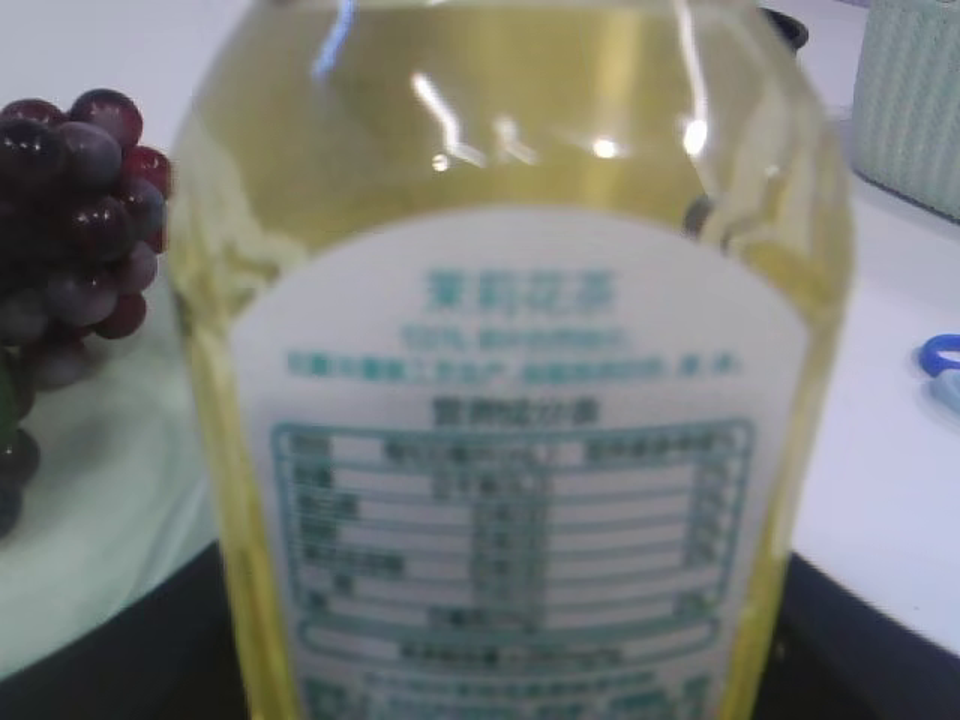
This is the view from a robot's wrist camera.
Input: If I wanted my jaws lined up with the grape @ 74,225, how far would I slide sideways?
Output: Left by 0.112 metres.
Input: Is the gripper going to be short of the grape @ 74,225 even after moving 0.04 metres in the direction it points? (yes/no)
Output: Yes.
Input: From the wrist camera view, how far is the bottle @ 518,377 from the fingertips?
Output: 0.074 metres.
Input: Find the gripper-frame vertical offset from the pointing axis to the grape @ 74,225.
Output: Up by 0.032 metres.
